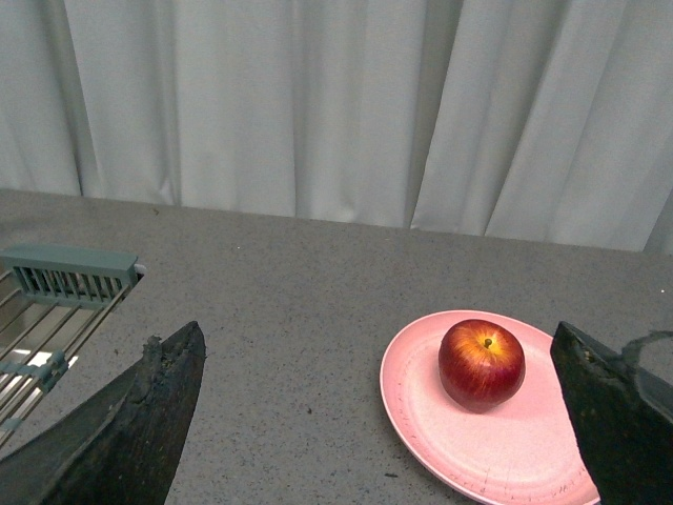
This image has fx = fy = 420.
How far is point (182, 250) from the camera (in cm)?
63.3
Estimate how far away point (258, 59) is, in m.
0.60
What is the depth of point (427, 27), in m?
0.57
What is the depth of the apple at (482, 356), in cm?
39.2
